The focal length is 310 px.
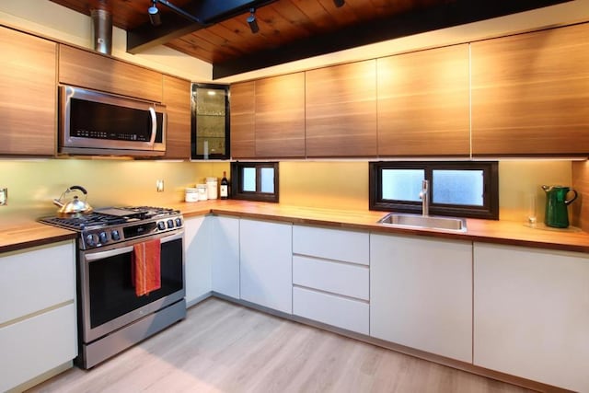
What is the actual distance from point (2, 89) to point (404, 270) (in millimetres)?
2646

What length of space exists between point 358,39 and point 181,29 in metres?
1.31

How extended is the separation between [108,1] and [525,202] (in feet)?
10.5

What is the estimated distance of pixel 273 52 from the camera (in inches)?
112

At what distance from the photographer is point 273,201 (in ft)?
10.8

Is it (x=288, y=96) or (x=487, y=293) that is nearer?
(x=487, y=293)

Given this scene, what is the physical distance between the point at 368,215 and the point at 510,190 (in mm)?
1008

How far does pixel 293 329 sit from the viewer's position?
2.46 metres

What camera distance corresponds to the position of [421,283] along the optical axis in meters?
1.99

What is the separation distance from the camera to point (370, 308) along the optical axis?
218 centimetres

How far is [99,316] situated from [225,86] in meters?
2.28

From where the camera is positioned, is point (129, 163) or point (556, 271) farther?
point (129, 163)

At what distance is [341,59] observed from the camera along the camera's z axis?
2.46 meters

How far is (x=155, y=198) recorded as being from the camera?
3.04 meters

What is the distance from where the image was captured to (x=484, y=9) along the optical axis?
6.39 ft

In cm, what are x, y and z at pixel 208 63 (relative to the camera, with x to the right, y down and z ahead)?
(-88, -136, 318)

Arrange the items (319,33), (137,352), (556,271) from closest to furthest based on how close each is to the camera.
(556,271) < (137,352) < (319,33)

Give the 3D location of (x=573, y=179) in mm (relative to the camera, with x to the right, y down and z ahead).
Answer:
(1818, -114, 2021)

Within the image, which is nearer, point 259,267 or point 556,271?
point 556,271

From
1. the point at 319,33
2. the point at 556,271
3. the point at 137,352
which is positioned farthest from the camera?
the point at 319,33

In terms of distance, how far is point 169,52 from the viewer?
9.30 ft

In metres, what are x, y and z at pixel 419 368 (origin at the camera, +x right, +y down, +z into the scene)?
(0.79, 1.09, 1.97)

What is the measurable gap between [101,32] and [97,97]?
1.69ft
